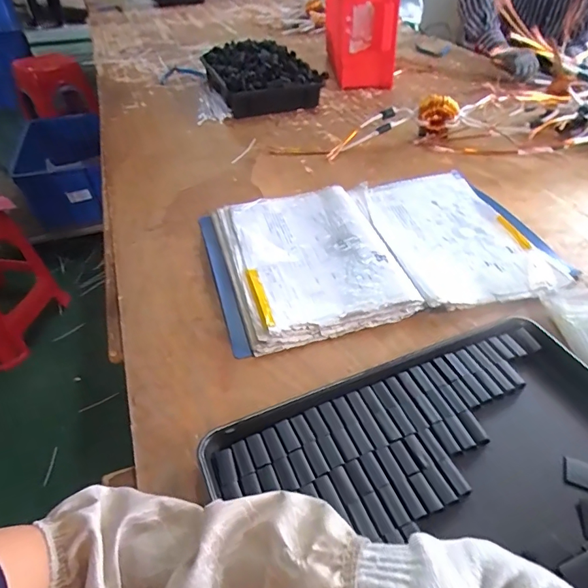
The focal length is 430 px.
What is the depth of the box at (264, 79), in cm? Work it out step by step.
Endpoints: (212, 88), (326, 72)
Actual size ≈ 30.9 cm
Size in pixels = sqrt((326 - 212)^2 + (88 - 72)^2) = 115 px
Depth = focal length * actual size / size in pixels = 430 * 30.9 / 115 = 115.5 cm
